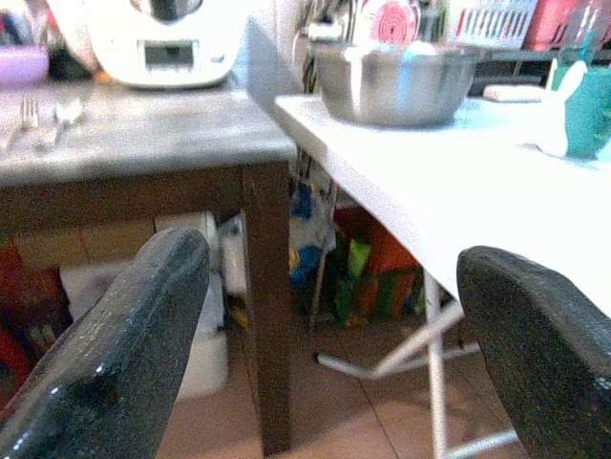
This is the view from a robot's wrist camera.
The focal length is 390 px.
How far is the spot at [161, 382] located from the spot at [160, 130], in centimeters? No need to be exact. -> 51 centimeters
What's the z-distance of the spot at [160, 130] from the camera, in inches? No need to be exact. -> 21 inches
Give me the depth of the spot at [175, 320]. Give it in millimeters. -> 76 millimeters
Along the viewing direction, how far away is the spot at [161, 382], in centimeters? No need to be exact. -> 7 centimeters
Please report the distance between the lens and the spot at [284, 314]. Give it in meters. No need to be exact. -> 0.65 meters
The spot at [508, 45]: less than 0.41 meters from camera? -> no
